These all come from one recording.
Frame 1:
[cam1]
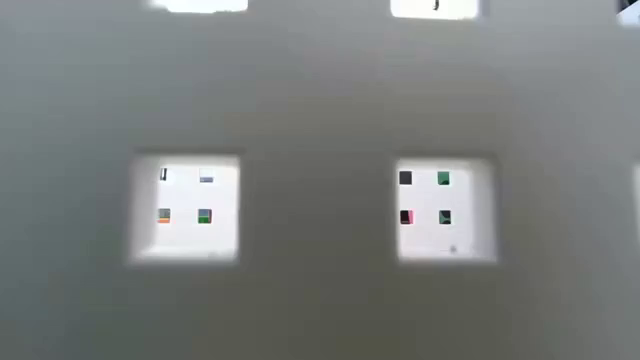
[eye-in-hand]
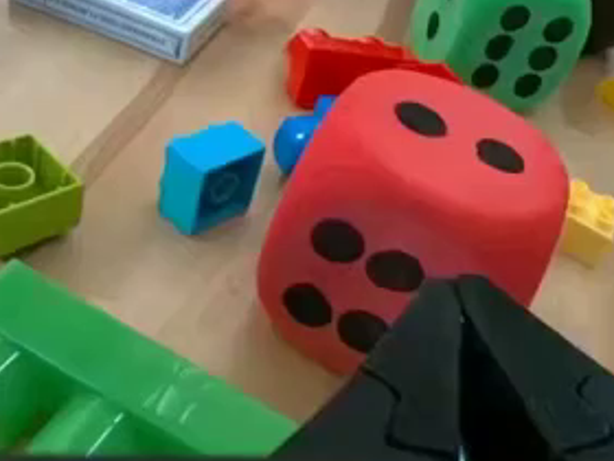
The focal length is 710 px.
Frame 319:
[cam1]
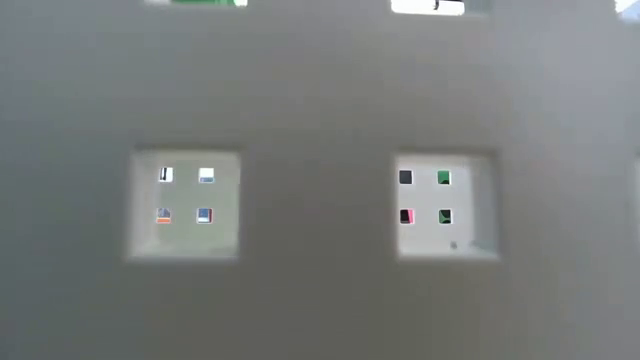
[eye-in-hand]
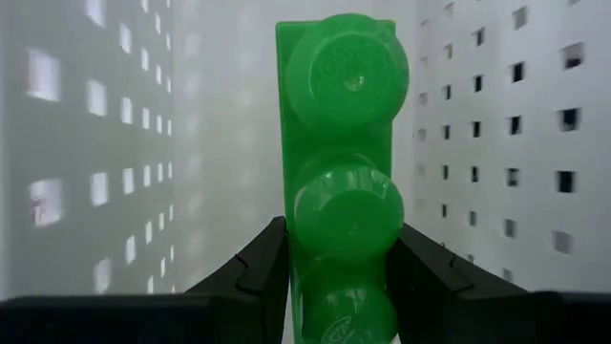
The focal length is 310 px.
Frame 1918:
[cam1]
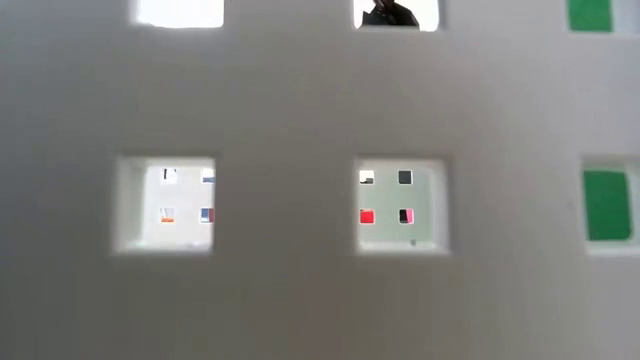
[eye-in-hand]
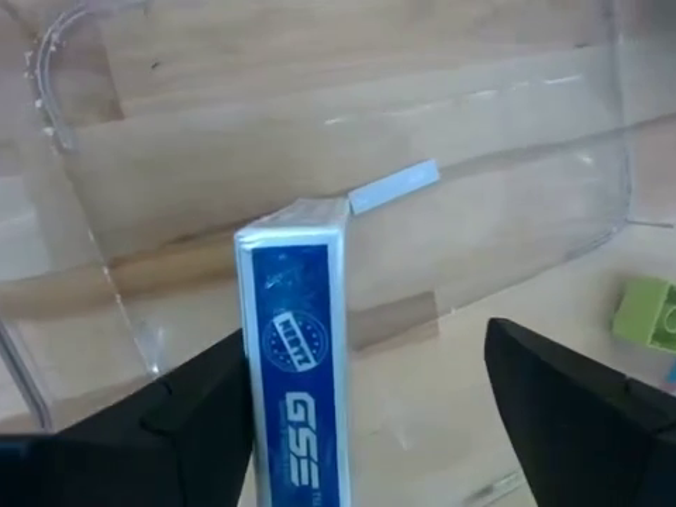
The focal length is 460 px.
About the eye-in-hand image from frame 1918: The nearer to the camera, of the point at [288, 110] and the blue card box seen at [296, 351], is the blue card box seen at [296, 351].
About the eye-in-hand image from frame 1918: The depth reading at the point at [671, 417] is 6 centimetres.
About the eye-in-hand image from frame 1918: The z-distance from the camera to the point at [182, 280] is 16 centimetres.
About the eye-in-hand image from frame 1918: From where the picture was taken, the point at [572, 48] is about 20 centimetres away.
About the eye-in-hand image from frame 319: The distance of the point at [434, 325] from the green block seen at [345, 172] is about 4 centimetres.
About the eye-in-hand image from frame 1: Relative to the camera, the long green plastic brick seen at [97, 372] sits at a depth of 18 centimetres.
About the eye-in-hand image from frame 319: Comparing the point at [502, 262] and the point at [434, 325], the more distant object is the point at [502, 262].
